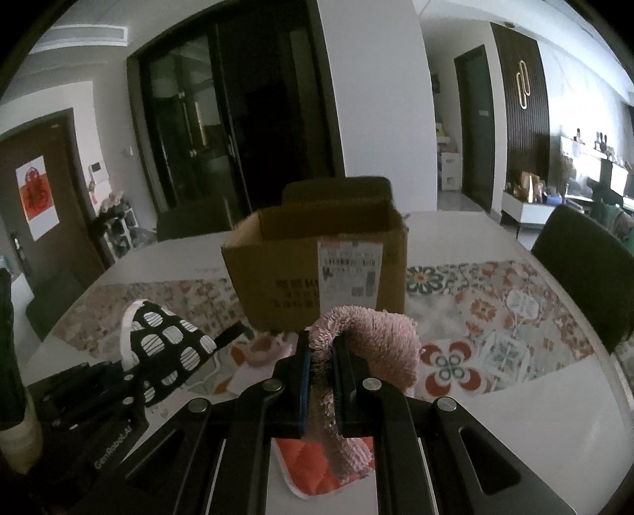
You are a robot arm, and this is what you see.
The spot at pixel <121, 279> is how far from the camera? around 64.6cm
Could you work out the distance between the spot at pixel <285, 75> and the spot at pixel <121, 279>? around 151.8cm
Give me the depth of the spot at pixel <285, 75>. around 121.9cm
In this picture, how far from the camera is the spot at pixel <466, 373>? around 25.3cm
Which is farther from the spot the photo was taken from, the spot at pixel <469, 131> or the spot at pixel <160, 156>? the spot at pixel <469, 131>
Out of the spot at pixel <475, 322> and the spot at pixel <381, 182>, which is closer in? the spot at pixel <475, 322>
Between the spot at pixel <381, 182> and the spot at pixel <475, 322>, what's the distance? around 53.5cm
